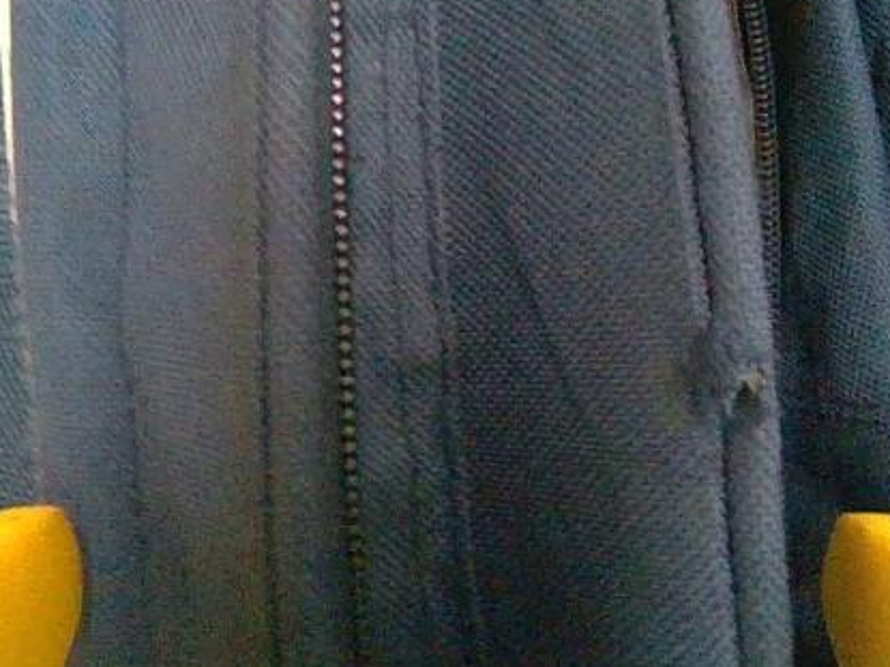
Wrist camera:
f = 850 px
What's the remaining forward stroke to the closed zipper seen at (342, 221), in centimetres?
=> 1.4 centimetres
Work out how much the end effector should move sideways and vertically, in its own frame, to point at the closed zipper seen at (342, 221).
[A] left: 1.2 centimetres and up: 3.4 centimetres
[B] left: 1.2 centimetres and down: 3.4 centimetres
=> [A] left: 1.2 centimetres and up: 3.4 centimetres
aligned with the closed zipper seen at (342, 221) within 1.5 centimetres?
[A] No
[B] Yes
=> [A] No
